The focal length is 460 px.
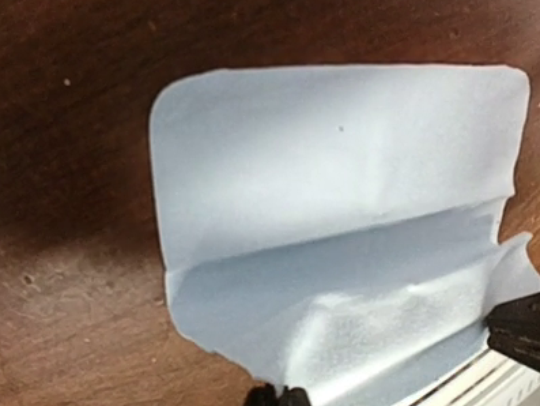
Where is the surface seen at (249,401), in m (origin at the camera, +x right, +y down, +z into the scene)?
(-0.004, 0.040, 0.086)

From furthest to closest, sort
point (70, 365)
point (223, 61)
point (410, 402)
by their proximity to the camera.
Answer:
point (410, 402) > point (70, 365) > point (223, 61)

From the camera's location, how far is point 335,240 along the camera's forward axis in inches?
5.54

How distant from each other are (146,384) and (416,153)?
11.4cm

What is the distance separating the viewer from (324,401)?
0.124m

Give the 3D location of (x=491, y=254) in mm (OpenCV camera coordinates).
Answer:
(72, 17, 137)

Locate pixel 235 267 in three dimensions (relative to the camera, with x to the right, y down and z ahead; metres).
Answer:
(-0.009, 0.018, 0.126)

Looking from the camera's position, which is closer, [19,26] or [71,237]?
[19,26]

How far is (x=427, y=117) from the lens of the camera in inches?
5.28

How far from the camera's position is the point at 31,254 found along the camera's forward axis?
0.344 feet

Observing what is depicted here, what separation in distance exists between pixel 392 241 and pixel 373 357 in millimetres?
39

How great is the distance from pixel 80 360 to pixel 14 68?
3.37 inches

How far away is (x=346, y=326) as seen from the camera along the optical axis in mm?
120

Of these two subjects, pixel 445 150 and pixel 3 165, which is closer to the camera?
pixel 3 165

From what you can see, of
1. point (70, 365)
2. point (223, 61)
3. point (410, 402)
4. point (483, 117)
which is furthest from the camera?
point (410, 402)

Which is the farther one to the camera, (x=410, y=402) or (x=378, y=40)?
(x=410, y=402)

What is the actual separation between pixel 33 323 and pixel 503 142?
168mm

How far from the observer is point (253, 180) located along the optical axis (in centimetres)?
12.0

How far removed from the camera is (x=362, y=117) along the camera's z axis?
125 millimetres

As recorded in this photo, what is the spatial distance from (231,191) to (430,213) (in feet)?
0.246

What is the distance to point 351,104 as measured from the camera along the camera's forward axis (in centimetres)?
12.1

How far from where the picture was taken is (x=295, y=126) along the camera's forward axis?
0.118m

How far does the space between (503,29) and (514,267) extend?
8.1cm
